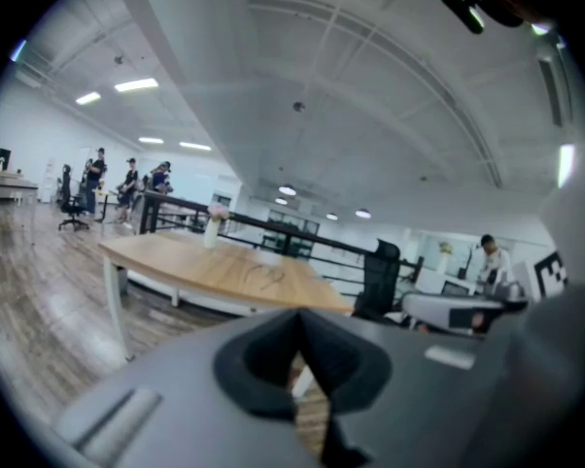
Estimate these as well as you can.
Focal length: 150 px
Question: nearer the camera? point 299,206 or the table located at 197,264
Answer: table located at 197,264

Question: Point 201,279 — depth (feet)? Digits only.
Answer: 1.6

Question: I need to know if point 290,147 is closer than 20 feet to the camera. Reply YES or NO.
Answer: YES.

Question: If I'm looking through this camera, how far away is point 362,176 (feet)? Digits only.
Answer: 14.2

Question: Find the depth of point 319,135. In feet, please. Digits only.
Answer: 10.4

